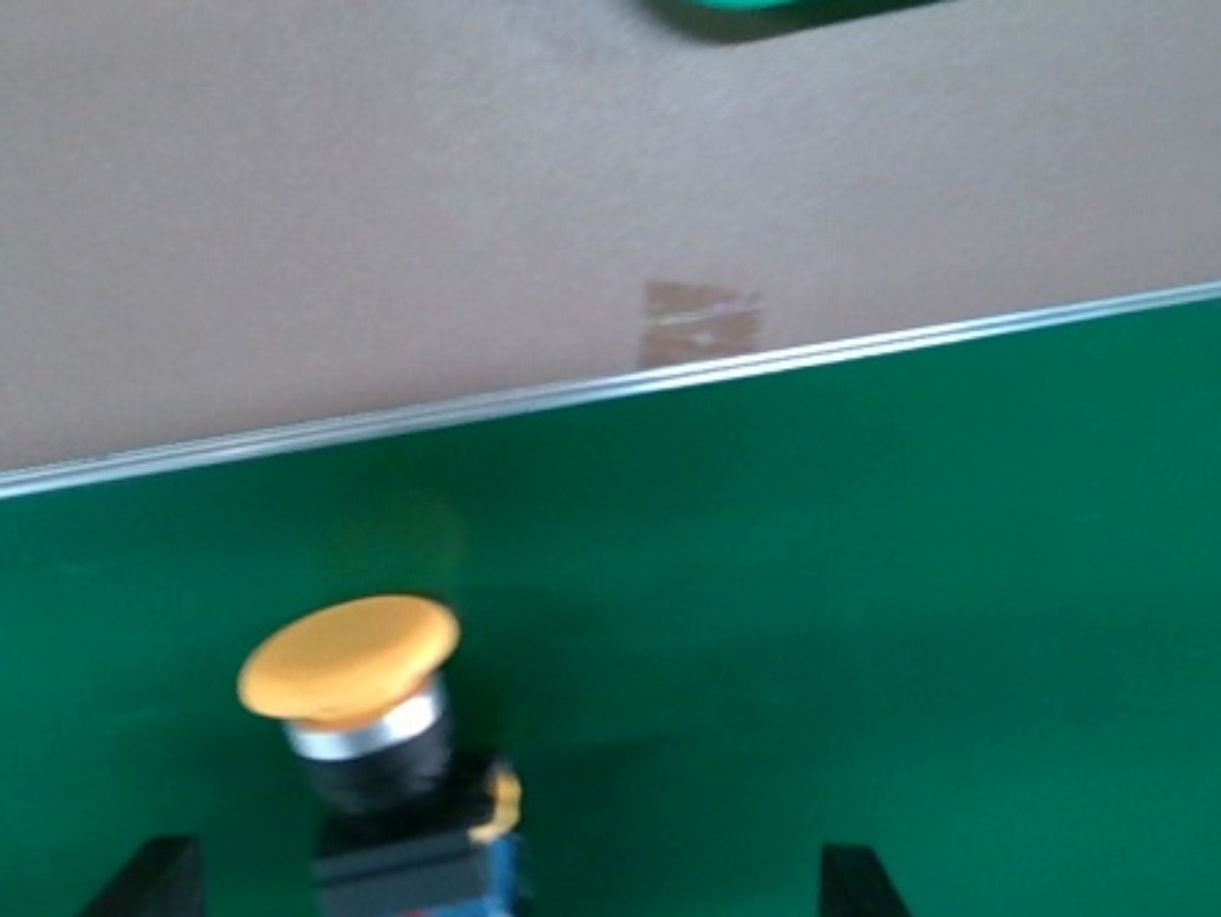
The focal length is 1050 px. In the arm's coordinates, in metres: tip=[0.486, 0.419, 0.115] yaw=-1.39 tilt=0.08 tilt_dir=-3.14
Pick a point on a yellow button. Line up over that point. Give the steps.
Yellow button: pixel (386, 796)
Spot straight below the gripper: (537, 736)
Error right in the picture ≈ -0.024 m
Error up in the picture ≈ 0.002 m
Picture right, in the arm's axes = (cos(yaw), sin(yaw)) = (cos(-1.39), sin(-1.39)) = (0.180, -0.984)
Picture up, in the arm's axes = (-sin(yaw), cos(yaw)) = (0.984, 0.180)
Move = error right × picture right + error up × picture up = -0.024 × (0.180, -0.984) + 0.002 × (0.984, 0.180) = (-0.002, 0.024) m
Goal = tip + move = (0.486, 0.419) + (-0.002, 0.024) = (0.484, 0.443) m
Length of the move = √((-0.002)² + 0.024²) = 0.024 m
Lined up to begin with (within 0.02 m)? 0.024 ≥ 0.02, so no
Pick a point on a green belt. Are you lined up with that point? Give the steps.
Green belt: pixel (1018, 652)
Spot straight below the gripper: (537, 736)
Error right in the picture ≈ 0.098 m
Error up in the picture ≈ 0.017 m
Picture right, in the arm's axes = (cos(yaw), sin(yaw)) = (cos(-1.39), sin(-1.39)) = (0.180, -0.984)
Picture up, in the arm's axes = (-sin(yaw), cos(yaw)) = (0.984, 0.180)
Move = error right × picture right + error up × picture up = 0.098 × (0.180, -0.984) + 0.017 × (0.984, 0.180) = (0.034, -0.093) m
Goal = tip + move = (0.486, 0.419) + (0.034, -0.093) = (0.520, 0.326) m
Length of the move = √(0.034² + (-0.093)²) = 0.099 m
Lined up (within 0.02 m)? 0.099 ≥ 0.02, so no
